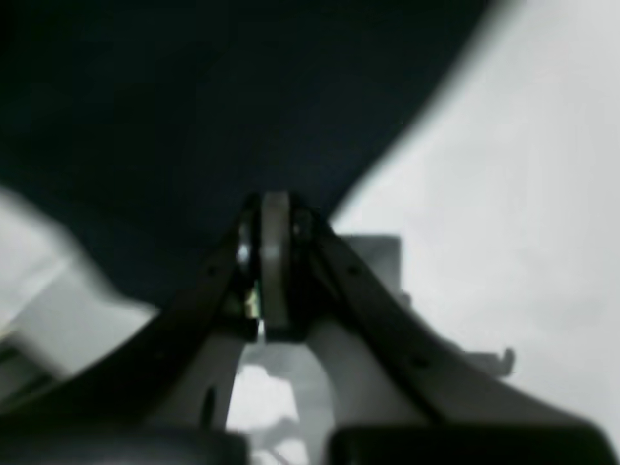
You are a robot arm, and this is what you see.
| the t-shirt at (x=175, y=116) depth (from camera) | 7.3 inches |
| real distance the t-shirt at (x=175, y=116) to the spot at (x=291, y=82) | 2.5 inches |
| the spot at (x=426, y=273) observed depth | 7.6 inches |
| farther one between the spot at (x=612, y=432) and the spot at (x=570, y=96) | the spot at (x=612, y=432) |
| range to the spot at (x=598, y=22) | 6.5 inches |
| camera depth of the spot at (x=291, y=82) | 7.0 inches |
